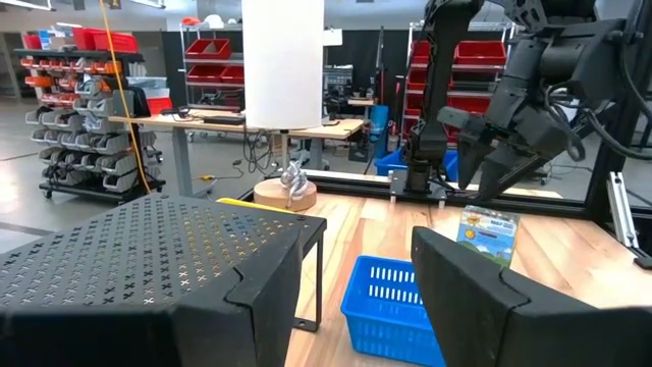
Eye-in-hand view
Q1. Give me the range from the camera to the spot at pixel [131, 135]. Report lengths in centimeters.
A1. 247.9

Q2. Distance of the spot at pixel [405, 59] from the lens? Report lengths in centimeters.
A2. 367.9

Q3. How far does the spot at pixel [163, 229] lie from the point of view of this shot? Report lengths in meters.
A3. 0.302

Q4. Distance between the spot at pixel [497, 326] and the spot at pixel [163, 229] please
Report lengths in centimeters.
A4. 30.3

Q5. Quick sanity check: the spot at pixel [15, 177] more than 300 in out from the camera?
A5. nope

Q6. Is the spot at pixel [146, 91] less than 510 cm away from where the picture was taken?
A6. yep

